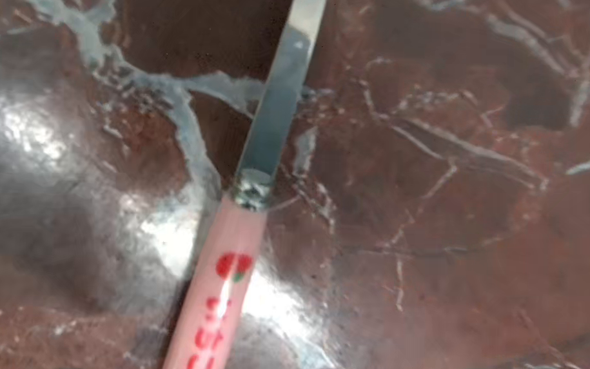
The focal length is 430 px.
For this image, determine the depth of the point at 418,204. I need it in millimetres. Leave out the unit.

109

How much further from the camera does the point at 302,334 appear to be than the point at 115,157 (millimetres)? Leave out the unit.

34

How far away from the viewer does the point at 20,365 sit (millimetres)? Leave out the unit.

106

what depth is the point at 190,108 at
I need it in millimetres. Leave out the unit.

85

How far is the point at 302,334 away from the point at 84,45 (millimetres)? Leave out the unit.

86

